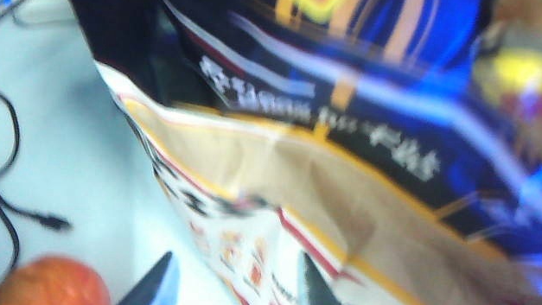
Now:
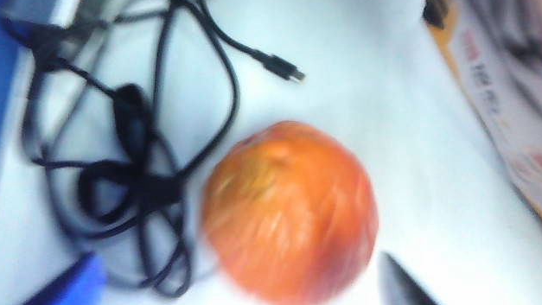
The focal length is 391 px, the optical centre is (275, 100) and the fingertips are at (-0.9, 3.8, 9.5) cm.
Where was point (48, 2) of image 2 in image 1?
out of view
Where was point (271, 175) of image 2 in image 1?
[20, 286]
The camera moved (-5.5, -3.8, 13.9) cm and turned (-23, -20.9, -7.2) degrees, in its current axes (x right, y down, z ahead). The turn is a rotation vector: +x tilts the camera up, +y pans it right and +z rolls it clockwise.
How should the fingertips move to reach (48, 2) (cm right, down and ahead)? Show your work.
In image 1: out of view, so can't triangulate
Depth ≈ 24.3 cm
Right of the camera ≈ -13.9 cm
Down from the camera ≈ -6.1 cm
Offset = (right, down, depth) - fingertips = (-13.9, -6.1, 24.3) - (-0.9, 3.8, 9.5) = (-13.0, -9.9, 14.8) cm
Between the fingers? no
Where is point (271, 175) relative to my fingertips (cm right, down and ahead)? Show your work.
In image 1: (20, 286)
Lens distortion: small
Corrected for the turn = (20, 286) rotated by (23, 20.9, 7.2) degrees = (195, 85)
Parallax in y = 85 - 175 = -90 px
Pixels from centre = 85 - 100 = -15 px
Depth = (focal length × move down - pixels from centre × move ahead) / parallax = (391 × (-3.8) - (-15) × 13.9) / (-90) = (-1485.8 - (-208.5)) / (-90) = -1277.3 / (-90) = 14.2 cm
Right of the camera = (x - centre x) × depth / focal length = (271 - 275) × 14.2 / 391 = -0.1 cm
Down from the camera = (y - centre y) × depth / focal length = (175 - 100) × 14.2 / 391 = 2.7 cm
Offset = (right, down, depth) - fingertips = (-0.1, 2.7, 14.2) - (-0.9, 3.8, 9.5) = (0.8, -1.1, 4.7) cm
Between the fingers? no
